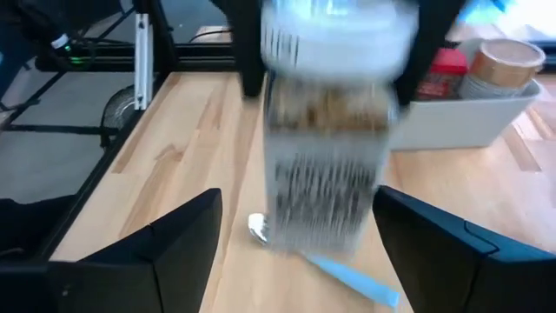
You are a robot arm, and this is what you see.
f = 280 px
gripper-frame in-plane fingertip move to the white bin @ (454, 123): right: 0.19 meters, down: 0.02 meters
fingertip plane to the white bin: 0.21 meters
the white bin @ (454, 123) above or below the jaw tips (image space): above
